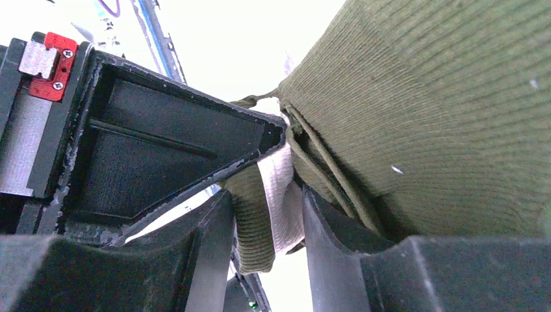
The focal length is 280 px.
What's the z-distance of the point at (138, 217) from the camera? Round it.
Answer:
~4 in
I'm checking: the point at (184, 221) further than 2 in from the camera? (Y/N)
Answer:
Y
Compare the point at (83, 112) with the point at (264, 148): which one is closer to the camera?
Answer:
the point at (83, 112)
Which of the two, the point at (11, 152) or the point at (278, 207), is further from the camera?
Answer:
the point at (278, 207)
